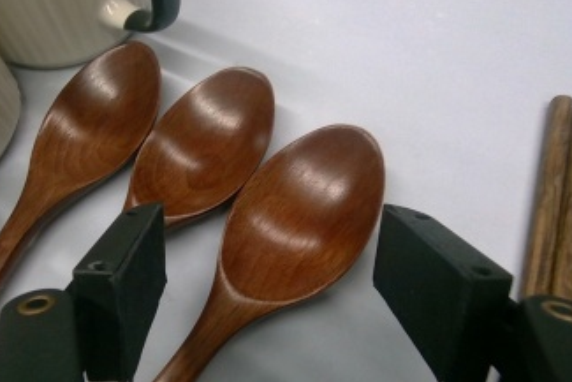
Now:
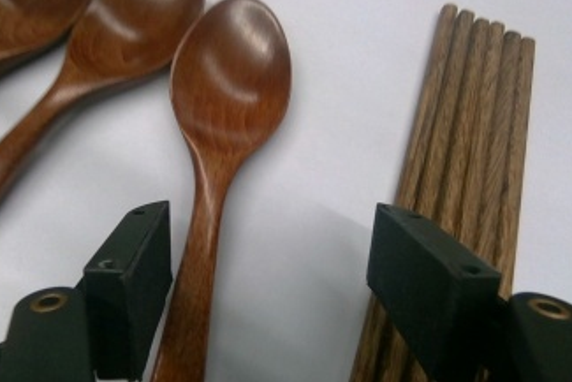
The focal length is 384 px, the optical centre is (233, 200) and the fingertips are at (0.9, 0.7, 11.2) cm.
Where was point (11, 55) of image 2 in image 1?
[77, 188]
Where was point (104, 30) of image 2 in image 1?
[165, 160]
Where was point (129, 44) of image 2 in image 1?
[193, 174]
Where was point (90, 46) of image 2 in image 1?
[153, 176]
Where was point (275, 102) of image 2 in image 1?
[347, 247]
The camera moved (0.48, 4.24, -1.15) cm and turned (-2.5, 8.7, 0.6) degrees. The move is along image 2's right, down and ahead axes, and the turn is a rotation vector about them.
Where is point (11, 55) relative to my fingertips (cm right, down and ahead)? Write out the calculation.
Same point in image 1: (77, 188)
Lens distortion: small
Corrected for the turn = (77, 188) rotated by (2.5, -8.7, -0.6) degrees = (3, 172)
Shift in y = 172 - 55 = 117 px
Pixels from centre = 172 - 200 = -28 px
Depth = (focal length * move down - pixels from centre * move ahead) / shift = (384 * 4.24 - (-28) * (-1.15)) / 117 = (1628.16 - 32.2) / 117 = 1595.96 / 117 = 13.6 cm
Right of the camera = (x - centre x) * depth / focal length = (11 - 233) * 13.6 / 384 = -7.9 cm
Down from the camera = (y - centre y) * depth / focal length = (55 - 200) * 13.6 / 384 = -5.1 cm
Offset = (right, down, depth) - fingertips = (-7.9, -5.1, 13.6) - (0.9, 0.7, 11.2) = (-8.8, -5.8, 2.4) cm
Would closing now pinch that exact spot? no
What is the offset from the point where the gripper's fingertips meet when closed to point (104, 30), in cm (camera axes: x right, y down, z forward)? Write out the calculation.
Same point in image 1: (165, 160)
Lens distortion: small
Corrected for the turn = (165, 160) rotated by (2.5, -8.7, -0.6) degrees = (102, 142)
Shift in y = 142 - 30 = 112 px
Pixels from centre = 142 - 200 = -58 px
Depth = (focal length * move down - pixels from centre * move ahead) / shift = (384 * 4.24 - (-58) * (-1.15)) / 112 = (1628.16 - 66.7) / 112 = 1561.46 / 112 = 13.9 cm
Right of the camera = (x - centre x) * depth / focal length = (104 - 233) * 13.9 / 384 = -4.7 cm
Down from the camera = (y - centre y) * depth / focal length = (30 - 200) * 13.9 / 384 = -6.2 cm
Offset = (right, down, depth) - fingertips = (-4.7, -6.2, 13.9) - (0.9, 0.7, 11.2) = (-5.6, -6.9, 2.7) cm
Would closing now pinch that exact spot? no
